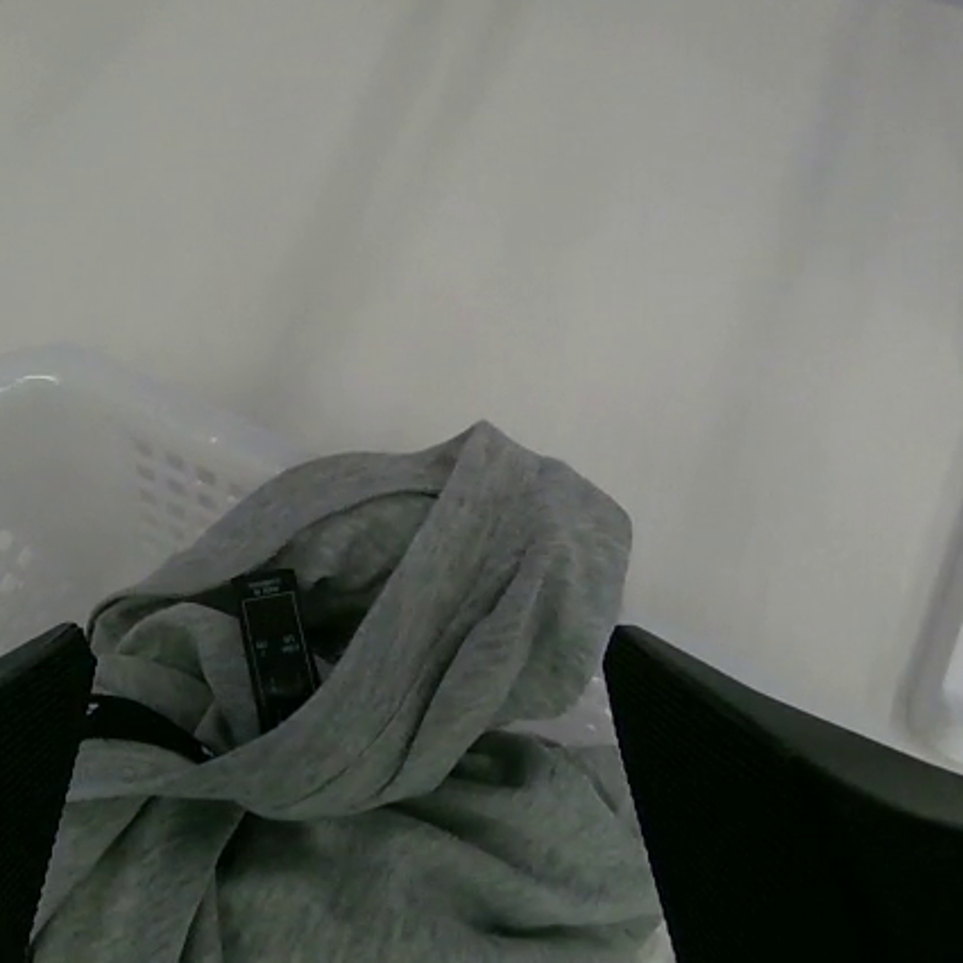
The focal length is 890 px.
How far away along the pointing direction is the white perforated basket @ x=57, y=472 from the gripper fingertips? 10.6 cm.
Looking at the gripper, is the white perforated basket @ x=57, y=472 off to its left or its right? Left.
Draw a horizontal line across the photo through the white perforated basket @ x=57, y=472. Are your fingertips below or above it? Below.
